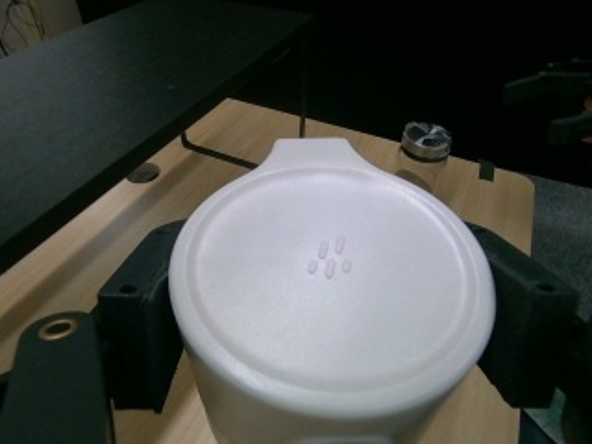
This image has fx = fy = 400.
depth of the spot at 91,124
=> Around 10.7 in.
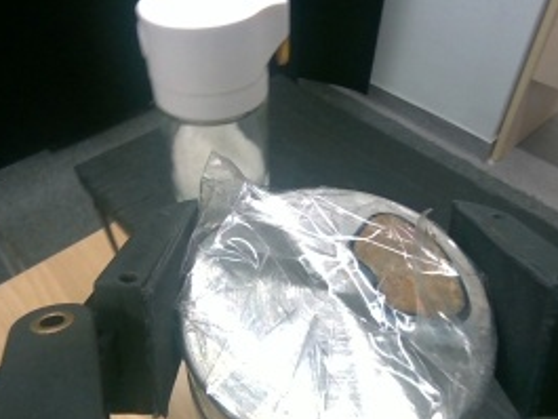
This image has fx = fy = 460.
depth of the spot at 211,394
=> Around 2.8 in.
